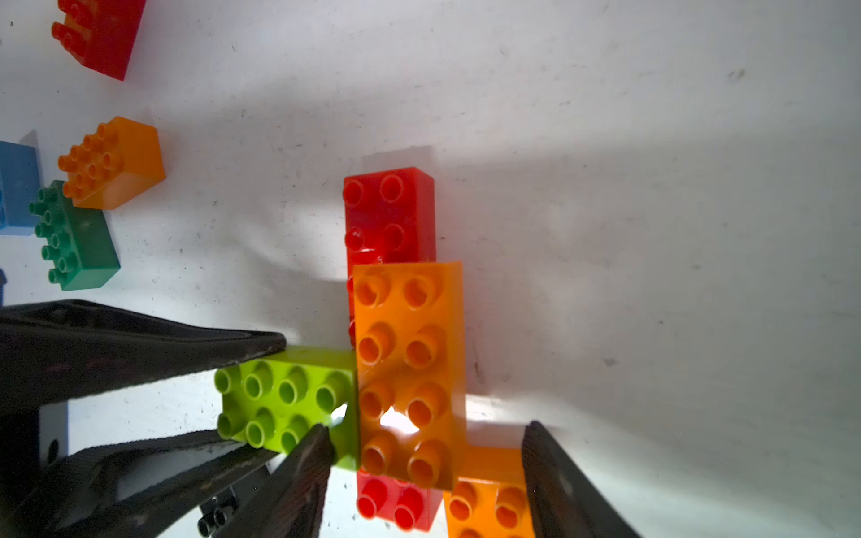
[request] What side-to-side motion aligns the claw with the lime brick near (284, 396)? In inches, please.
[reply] About 2.0in to the left, I think.
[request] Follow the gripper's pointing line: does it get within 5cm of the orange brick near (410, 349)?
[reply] yes
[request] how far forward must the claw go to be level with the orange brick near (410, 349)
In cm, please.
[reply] 0.6cm from the fingertips.
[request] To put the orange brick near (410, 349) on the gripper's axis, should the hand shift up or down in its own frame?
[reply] It's up in the gripper's frame.
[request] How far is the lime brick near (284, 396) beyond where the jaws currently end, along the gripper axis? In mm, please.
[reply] Looks like 12mm.
